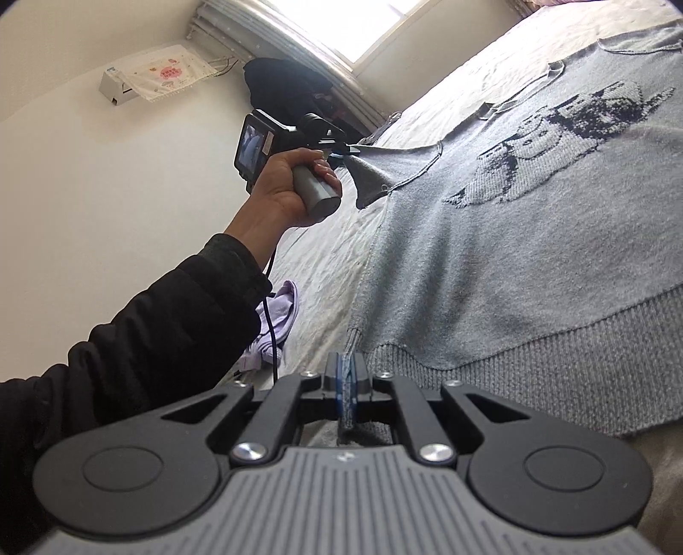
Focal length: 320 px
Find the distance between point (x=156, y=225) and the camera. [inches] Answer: 61.5 inches
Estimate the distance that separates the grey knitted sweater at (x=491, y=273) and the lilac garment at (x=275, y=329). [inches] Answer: 14.7 inches
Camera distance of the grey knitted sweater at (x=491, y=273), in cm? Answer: 21.5 centimetres
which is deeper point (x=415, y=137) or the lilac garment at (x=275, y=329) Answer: Point (x=415, y=137)
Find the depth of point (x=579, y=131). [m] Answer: 0.211 metres
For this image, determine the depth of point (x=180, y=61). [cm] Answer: 182.0 centimetres
